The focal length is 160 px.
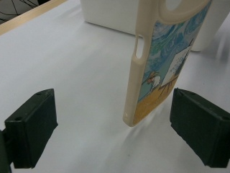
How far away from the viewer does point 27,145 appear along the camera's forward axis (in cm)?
6.5

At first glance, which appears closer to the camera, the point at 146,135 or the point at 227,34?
the point at 146,135

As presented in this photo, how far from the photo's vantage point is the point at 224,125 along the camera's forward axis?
7.1cm

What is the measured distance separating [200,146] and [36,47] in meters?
0.32

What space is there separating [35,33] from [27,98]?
188mm

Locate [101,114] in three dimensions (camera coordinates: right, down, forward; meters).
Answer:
(-0.018, 0.038, 0.208)

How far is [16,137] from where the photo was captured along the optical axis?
0.207ft

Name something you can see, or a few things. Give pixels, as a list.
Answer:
- phone case (165, 60)

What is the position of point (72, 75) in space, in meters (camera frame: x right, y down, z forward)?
(-0.071, -0.019, 0.254)

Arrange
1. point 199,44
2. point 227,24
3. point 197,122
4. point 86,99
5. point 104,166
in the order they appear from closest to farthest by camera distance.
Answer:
point 197,122
point 104,166
point 86,99
point 199,44
point 227,24

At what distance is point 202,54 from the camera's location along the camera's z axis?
298mm

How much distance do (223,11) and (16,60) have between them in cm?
34.4

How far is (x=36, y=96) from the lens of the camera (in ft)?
0.28

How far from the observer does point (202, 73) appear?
0.871ft

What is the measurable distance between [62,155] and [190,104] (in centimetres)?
14.7

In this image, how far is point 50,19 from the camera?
0.38 m

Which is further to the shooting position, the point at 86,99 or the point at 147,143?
the point at 86,99

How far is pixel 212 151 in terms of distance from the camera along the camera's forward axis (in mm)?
76
